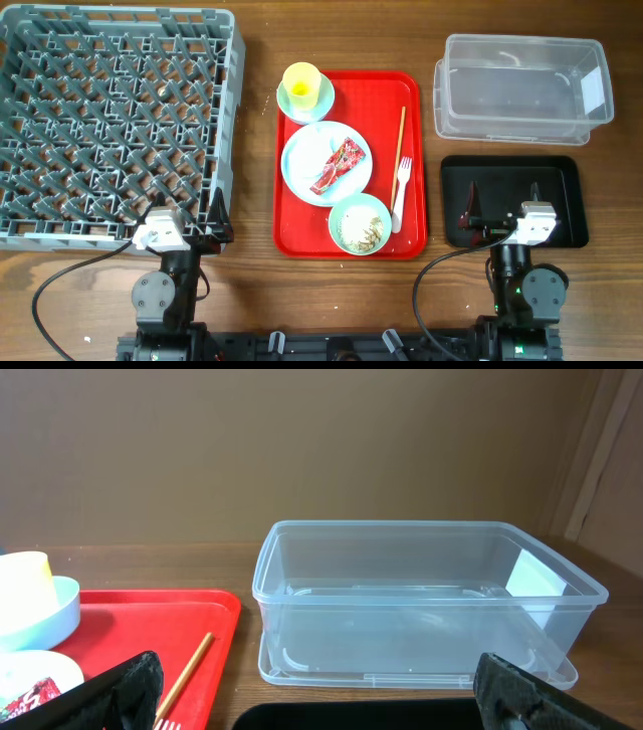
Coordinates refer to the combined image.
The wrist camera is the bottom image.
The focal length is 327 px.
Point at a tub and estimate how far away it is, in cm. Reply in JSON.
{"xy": [422, 600], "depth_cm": 27.2}
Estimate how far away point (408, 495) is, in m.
0.599
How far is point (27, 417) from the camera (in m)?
0.518
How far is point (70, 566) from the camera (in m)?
0.540
